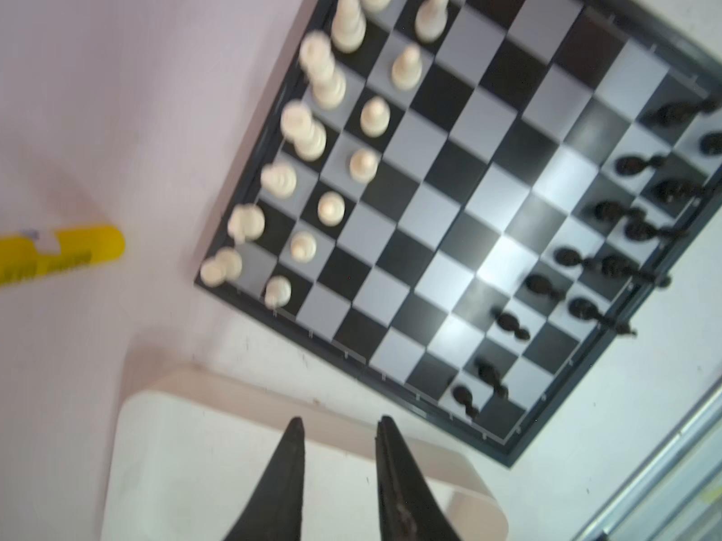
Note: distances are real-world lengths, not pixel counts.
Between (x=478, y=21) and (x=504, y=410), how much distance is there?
0.222 metres

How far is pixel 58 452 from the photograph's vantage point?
9.48 inches

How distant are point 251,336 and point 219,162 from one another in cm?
11.7

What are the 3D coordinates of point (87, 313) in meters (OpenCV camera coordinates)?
(-0.209, 0.030, 0.216)

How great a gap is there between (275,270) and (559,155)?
0.584 ft

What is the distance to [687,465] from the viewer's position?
0.250m

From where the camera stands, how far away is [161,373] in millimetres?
227

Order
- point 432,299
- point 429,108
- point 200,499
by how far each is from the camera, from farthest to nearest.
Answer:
point 200,499 → point 432,299 → point 429,108

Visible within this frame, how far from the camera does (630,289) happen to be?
199mm

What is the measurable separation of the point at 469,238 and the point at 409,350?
0.077 m

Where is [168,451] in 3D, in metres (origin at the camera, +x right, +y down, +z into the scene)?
(-0.158, 0.139, 0.238)

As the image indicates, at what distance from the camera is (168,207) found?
0.659 feet

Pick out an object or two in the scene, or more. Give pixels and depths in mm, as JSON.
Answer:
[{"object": "yellow glue stick", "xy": [9, 262], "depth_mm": 132}]

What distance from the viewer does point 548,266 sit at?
19.4cm

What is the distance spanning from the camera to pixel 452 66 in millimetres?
169

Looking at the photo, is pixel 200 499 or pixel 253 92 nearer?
pixel 253 92

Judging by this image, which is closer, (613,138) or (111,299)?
(613,138)

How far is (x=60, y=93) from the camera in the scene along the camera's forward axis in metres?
0.184
